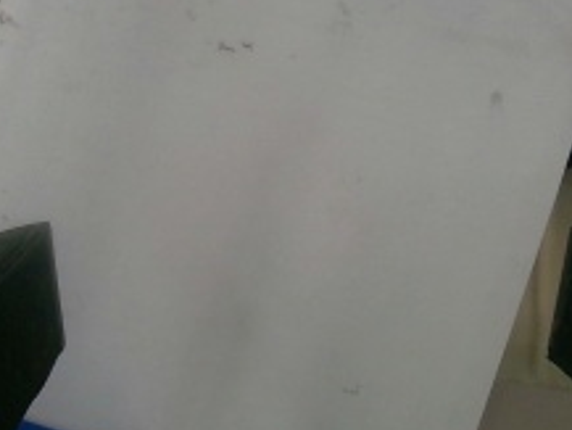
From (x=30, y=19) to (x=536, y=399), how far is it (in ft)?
2.294

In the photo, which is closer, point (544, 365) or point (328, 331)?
point (328, 331)

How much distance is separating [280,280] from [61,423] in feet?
0.387

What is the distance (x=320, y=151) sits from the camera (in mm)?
253

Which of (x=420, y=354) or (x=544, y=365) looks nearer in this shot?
(x=420, y=354)

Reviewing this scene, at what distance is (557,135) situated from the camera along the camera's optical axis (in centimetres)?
26.0

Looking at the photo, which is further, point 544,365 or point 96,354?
point 544,365

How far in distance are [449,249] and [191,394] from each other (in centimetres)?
13.2

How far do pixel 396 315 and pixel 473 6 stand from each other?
14.0 cm

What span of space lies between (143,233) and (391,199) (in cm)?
11.0

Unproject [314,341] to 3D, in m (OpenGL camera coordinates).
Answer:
(0.012, -0.056, -0.256)

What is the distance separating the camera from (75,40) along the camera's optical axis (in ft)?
0.800

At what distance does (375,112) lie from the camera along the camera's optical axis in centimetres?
25.4

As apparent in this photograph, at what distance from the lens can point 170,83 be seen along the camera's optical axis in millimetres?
247

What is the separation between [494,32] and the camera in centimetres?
25.6

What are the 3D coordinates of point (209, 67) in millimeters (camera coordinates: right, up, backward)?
(-34, 65, -248)

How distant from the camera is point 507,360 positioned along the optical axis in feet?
1.323

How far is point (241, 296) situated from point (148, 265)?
1.70 inches

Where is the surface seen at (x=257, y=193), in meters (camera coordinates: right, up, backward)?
(-0.013, 0.009, -0.252)

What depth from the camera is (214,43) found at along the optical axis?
0.248 m

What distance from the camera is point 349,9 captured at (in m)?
0.251
